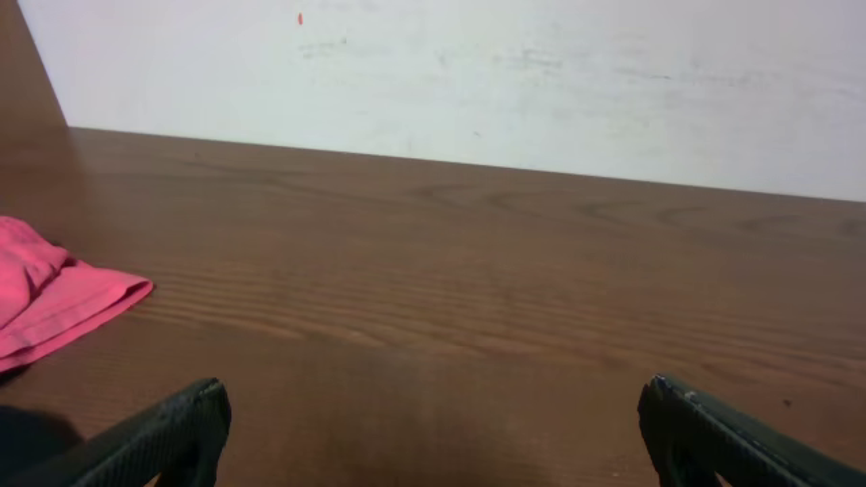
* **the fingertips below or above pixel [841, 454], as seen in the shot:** above
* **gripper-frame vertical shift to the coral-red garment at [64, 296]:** 108 millimetres down
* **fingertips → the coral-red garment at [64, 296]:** 363 millimetres
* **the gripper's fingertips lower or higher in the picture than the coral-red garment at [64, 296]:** lower
